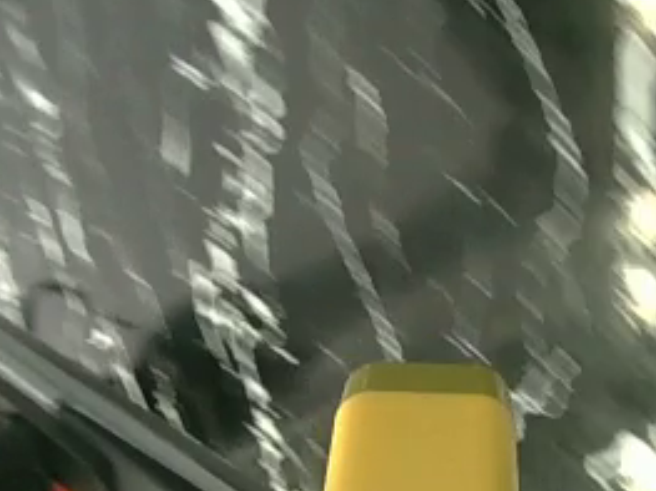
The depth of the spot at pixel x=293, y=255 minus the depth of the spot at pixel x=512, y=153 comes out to eight centimetres.
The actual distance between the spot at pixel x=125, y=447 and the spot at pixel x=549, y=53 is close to thirty-five centimetres.
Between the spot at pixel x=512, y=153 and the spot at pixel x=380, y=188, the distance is five centimetres.
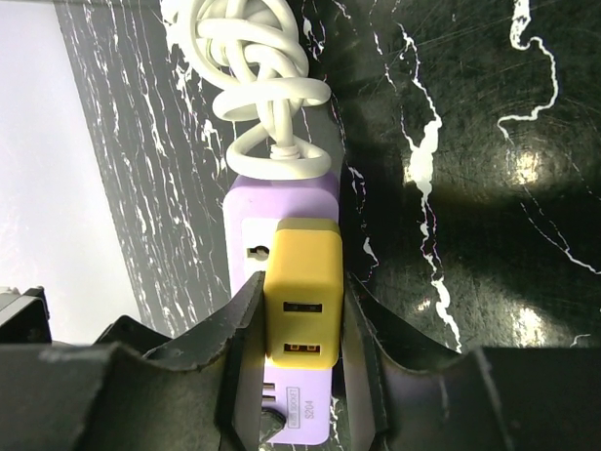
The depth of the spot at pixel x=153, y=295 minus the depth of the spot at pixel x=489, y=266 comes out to forty-nine centimetres.
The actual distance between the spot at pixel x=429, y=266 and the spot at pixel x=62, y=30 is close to seventy-five centimetres.
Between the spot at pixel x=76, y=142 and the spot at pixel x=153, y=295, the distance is thirty-five centimetres.
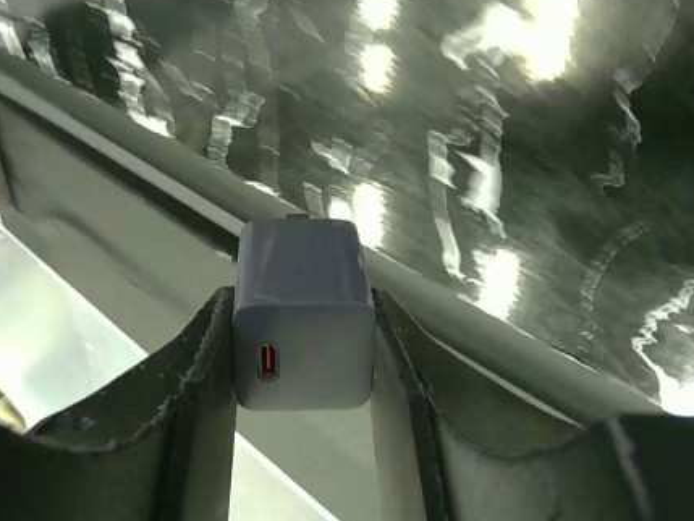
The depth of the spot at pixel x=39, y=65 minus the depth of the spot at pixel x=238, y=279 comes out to seventeen centimetres.
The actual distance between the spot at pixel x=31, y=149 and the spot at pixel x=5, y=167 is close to six centimetres.
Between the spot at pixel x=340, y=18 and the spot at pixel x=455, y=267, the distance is eight centimetres.
